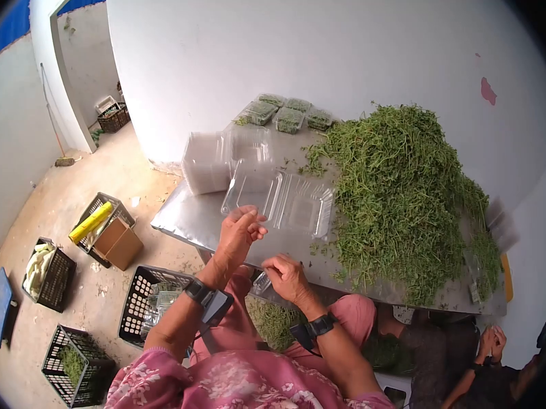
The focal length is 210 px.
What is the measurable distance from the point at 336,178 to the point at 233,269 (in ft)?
1.531

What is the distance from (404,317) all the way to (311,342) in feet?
3.223

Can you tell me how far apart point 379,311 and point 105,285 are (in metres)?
1.796

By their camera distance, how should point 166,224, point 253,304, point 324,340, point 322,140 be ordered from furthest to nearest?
point 253,304
point 322,140
point 166,224
point 324,340

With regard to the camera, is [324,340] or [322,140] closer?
[324,340]

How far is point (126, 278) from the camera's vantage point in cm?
113.4

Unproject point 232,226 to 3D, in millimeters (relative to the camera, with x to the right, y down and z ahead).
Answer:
(-77, 42, 399)

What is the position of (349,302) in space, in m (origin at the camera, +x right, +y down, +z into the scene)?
(0.180, 0.226, 0.425)

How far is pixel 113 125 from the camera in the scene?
79.77 inches

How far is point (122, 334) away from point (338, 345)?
1059mm

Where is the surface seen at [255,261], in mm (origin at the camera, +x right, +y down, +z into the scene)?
(-41, 137, 489)

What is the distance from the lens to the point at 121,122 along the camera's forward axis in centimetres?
218.3

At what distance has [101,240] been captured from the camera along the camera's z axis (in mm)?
1011

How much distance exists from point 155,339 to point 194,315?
87 mm

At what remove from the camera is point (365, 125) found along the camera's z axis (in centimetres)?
57.5

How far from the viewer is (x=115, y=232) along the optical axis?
3.486ft

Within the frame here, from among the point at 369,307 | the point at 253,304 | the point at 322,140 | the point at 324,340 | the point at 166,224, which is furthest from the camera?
the point at 253,304

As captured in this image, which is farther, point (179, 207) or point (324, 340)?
point (179, 207)

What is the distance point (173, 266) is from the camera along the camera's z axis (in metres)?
1.247

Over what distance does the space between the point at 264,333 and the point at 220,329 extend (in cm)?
68.2

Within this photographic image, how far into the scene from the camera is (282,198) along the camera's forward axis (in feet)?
1.462

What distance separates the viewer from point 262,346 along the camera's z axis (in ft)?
1.449
